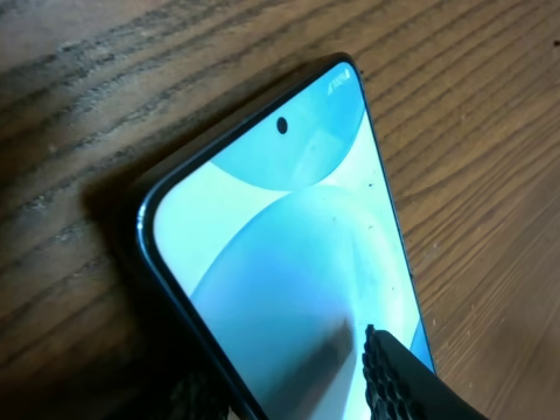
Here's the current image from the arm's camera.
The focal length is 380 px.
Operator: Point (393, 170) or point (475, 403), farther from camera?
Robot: point (475, 403)
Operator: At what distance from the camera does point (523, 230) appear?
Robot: ~0.206 meters
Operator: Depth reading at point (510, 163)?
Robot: ~0.181 meters
